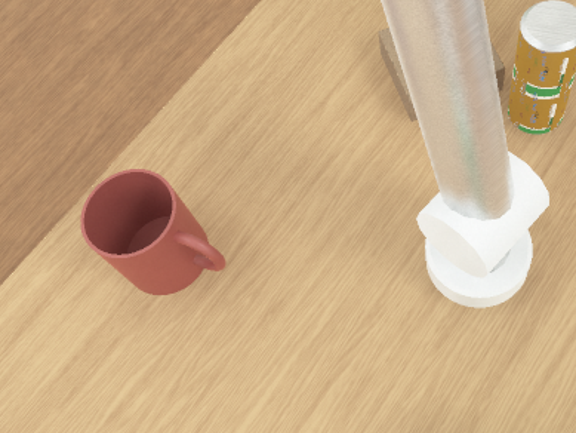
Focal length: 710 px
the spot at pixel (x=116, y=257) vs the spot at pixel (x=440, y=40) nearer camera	the spot at pixel (x=440, y=40)
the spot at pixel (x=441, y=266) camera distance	591 mm
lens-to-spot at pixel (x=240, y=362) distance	628 mm
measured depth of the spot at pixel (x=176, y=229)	603 mm
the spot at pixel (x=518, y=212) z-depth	504 mm
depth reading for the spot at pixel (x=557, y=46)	546 mm
